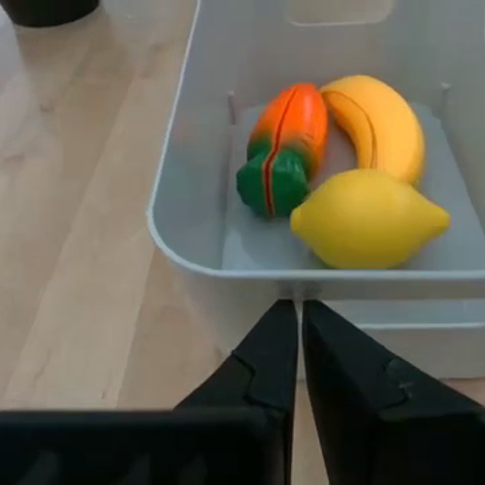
Looking at this image, is the orange carrot too wide for a gripper whose fingers open to 0.6 inches? Write 1 for yes and 0 for no.
Answer:
1
To end up at the orange carrot, should the lemon be nudged left or right?
Answer:
left
In which horizontal direction must the yellow banana be translated to be centred in the frame?
Answer:
left
In the image, does the lemon appear up or down from the orange carrot?
Answer:
down
For the lemon to reach the yellow banana, which vertical direction in the image does it need to move?
Answer:
up
